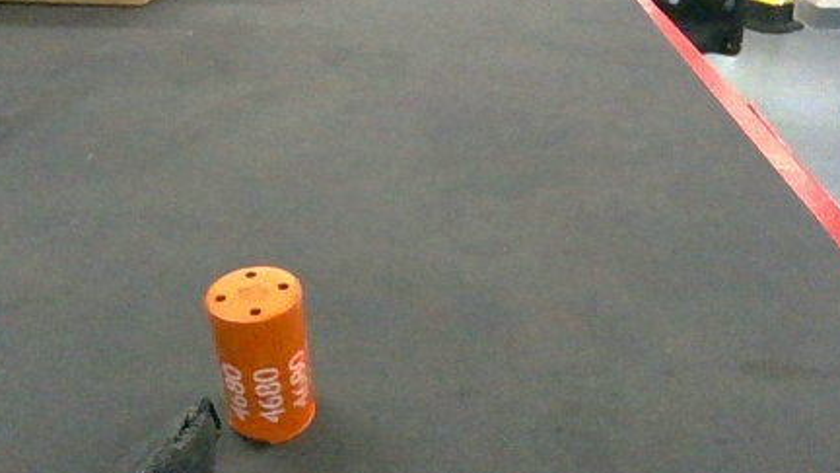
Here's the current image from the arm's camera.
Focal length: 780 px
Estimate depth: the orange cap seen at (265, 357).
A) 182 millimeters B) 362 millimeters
B) 362 millimeters
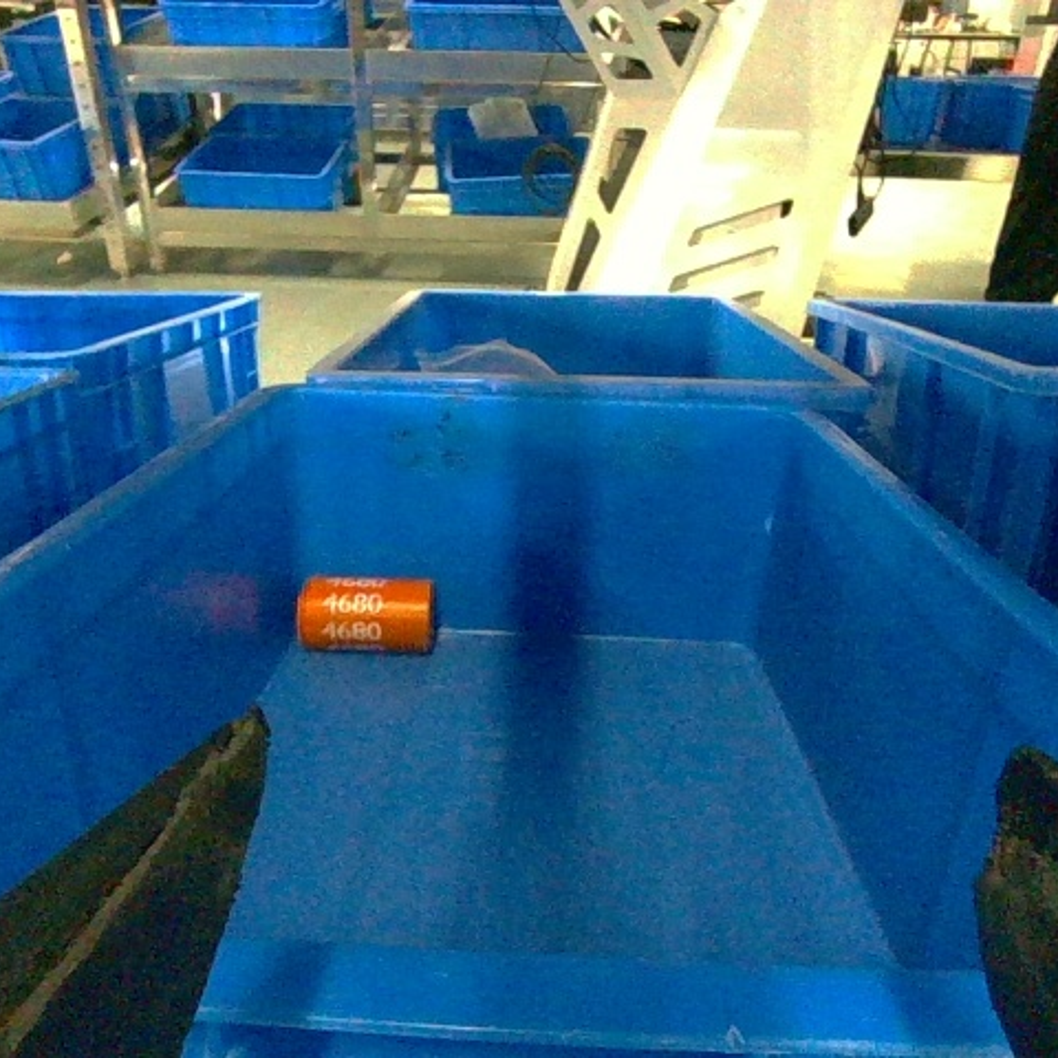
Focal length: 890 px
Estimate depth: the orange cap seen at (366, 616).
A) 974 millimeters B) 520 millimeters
B) 520 millimeters
